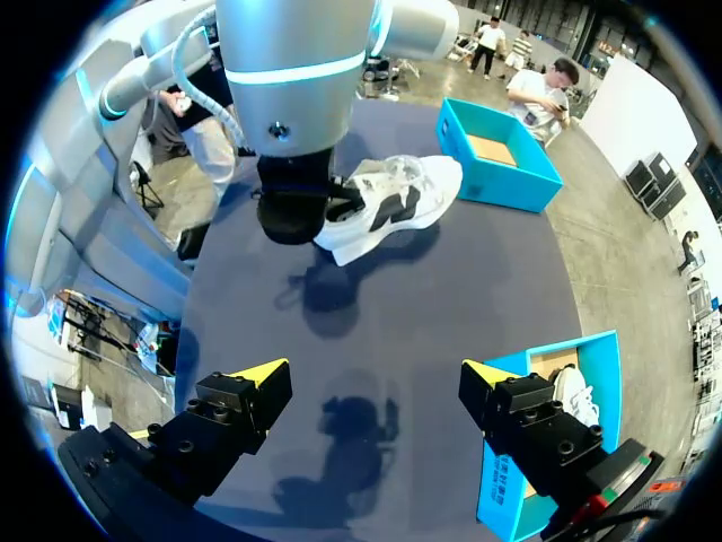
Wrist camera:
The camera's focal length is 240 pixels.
[request] How far does the camera sit from the point at (505,262)? (Unit: cm) Roughly is fine. Don't use digits.
[reply] fifty-one centimetres
[request] Depth-wise, which is further back, the held shoe near (396,198) or the point at (301,233)?
[reply] the held shoe near (396,198)
[request] closer one? the point at (196,171) / the point at (291,274)
[reply] the point at (291,274)
[request] depth from camera for the point at (300,88)
(Unit: cm) Roughly is fine. Don't use digits.
[reply] ten centimetres
[request] Estimate the real-world distance between the held shoe near (396,198) and the point at (505,262). (Unit: cm) Roughly is fine. Don't use digits.
[reply] thirty-four centimetres
[request] distance from the point at (354,233) to the point at (379,394)? (Unit: cm) Roughly is fine. Don't use digits.
[reply] twenty-seven centimetres
